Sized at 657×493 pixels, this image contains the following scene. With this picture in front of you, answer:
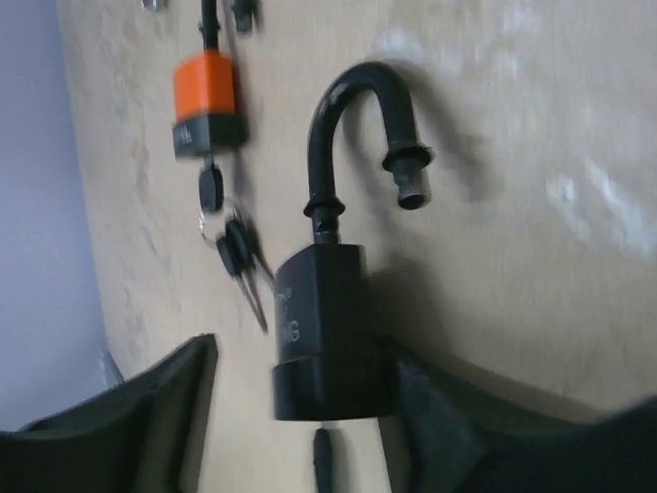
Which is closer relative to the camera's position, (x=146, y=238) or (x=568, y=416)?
(x=568, y=416)

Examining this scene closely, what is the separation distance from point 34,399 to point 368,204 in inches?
27.85

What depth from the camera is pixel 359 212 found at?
151 mm

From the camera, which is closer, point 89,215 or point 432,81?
point 432,81

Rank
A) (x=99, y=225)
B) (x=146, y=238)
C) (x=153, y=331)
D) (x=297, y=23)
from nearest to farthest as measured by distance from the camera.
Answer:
1. (x=297, y=23)
2. (x=146, y=238)
3. (x=153, y=331)
4. (x=99, y=225)

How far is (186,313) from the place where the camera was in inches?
12.60

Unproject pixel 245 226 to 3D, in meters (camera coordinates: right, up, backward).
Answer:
(-0.041, 0.010, -0.218)

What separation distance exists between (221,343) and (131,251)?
0.649 feet

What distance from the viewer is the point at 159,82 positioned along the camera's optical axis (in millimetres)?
278

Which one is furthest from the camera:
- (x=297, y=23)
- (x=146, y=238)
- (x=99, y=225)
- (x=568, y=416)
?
(x=99, y=225)

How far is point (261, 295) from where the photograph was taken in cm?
21.8

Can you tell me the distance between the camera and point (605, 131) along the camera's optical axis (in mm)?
90

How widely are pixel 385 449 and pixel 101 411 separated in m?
0.079

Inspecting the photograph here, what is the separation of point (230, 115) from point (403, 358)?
0.132 metres

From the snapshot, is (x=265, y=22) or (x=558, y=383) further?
(x=265, y=22)

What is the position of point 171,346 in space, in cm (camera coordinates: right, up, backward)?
(-13.3, -8.5, -36.9)

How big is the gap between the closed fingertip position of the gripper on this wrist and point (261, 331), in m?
0.083

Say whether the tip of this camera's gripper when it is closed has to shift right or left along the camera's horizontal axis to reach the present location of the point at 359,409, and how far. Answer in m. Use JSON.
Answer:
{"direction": "right", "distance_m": 0.019}

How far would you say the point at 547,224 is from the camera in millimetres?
102

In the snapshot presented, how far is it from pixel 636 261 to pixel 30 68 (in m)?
0.646

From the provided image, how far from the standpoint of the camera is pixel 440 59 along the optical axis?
0.380 feet

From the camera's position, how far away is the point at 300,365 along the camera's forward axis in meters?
0.116

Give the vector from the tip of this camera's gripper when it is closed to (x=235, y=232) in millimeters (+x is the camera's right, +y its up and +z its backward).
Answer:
(-33, 35, -62)

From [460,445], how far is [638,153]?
0.063 m

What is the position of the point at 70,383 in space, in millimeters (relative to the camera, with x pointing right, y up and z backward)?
(-402, -213, -661)

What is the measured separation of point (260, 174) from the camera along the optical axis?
19.8cm

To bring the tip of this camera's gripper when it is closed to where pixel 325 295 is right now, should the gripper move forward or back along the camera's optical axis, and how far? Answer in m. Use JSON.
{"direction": "back", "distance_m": 0.027}
